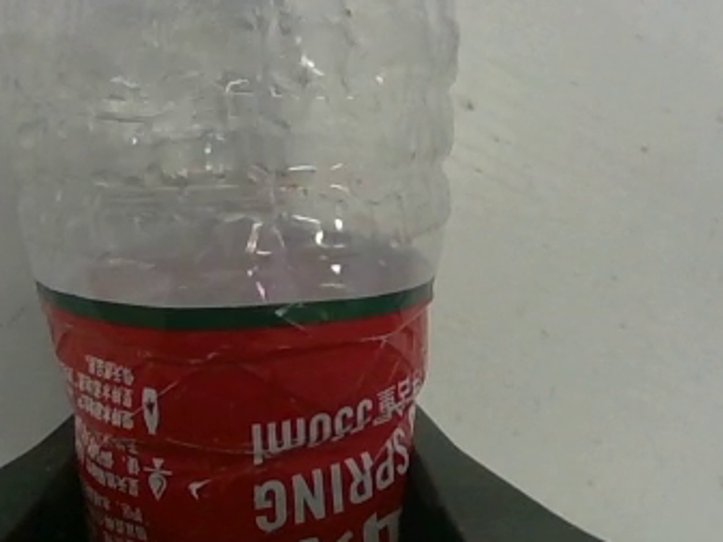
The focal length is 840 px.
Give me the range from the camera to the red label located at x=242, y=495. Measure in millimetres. 92 millimetres.
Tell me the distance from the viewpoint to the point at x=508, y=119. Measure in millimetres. 176 millimetres.
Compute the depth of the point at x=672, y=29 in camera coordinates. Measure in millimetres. 184 millimetres.
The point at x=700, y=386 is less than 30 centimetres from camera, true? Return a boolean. True
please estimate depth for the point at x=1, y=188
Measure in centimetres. 14.4 centimetres.
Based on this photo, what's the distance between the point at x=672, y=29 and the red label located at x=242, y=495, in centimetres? 14.3 centimetres.
